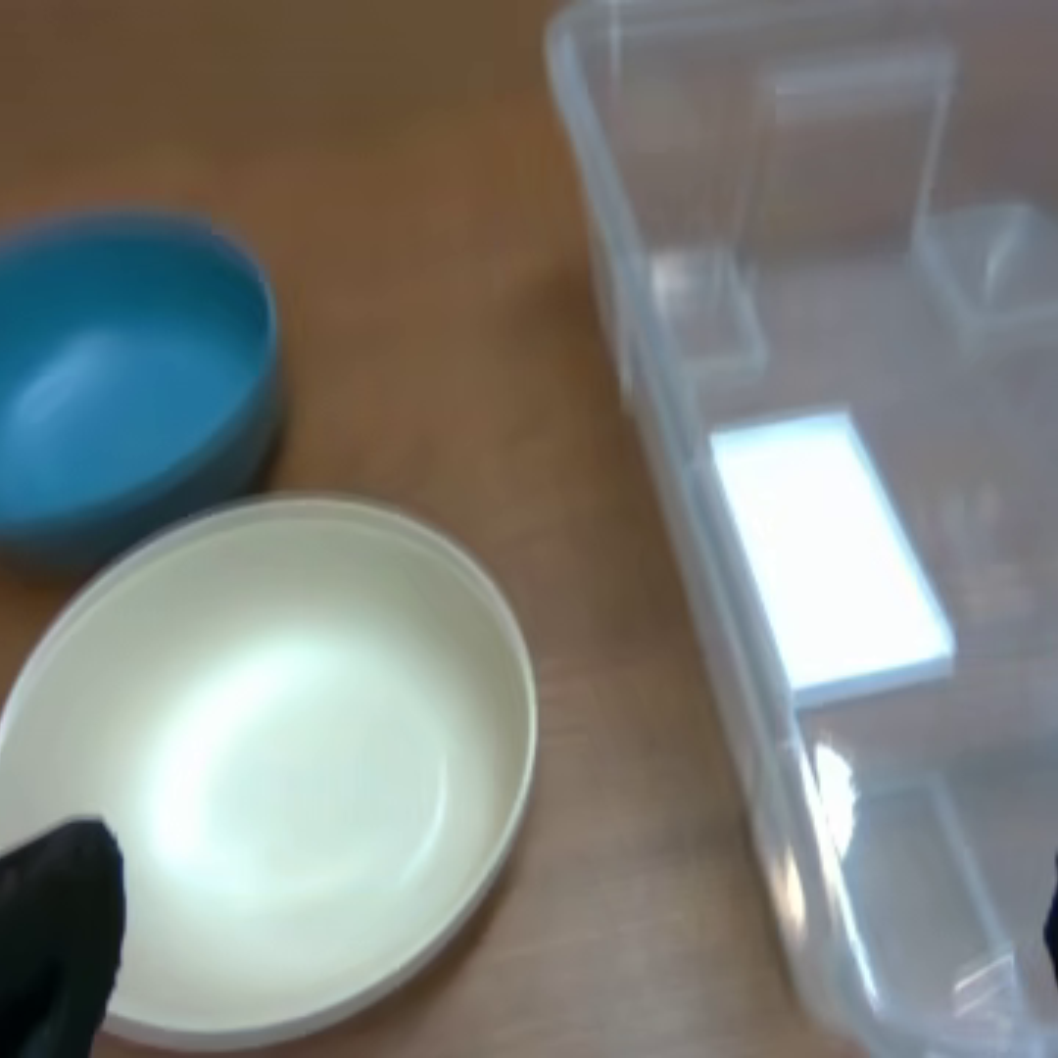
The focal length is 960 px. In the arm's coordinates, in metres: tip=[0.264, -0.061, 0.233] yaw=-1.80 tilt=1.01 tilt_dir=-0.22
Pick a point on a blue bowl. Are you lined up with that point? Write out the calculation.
Blue bowl: at (63, 401)
Spot straight below the gripper: (594, 1042)
Offset right in the image ≈ -0.252 m
Offset up in the image ≈ 0.263 m
Image right, in the arm's axes = (cos(yaw), sin(yaw)) = (cos(-1.80), sin(-1.80)) = (-0.227, -0.974)
Image up, in the arm's axes = (-sin(yaw), cos(yaw)) = (0.974, -0.227)
Move = offset right · image right + offset up · image up = -0.252 · (-0.227, -0.974) + 0.263 · (0.974, -0.227) = (0.313, 0.186) m
Target = tip + move = (0.264, -0.061) + (0.313, 0.186) = (0.577, 0.125) m
Distance to move = √(0.313² + 0.186²) = 0.364 m
Lined up (within 0.02 m)? 0.364 ≥ 0.02, so no
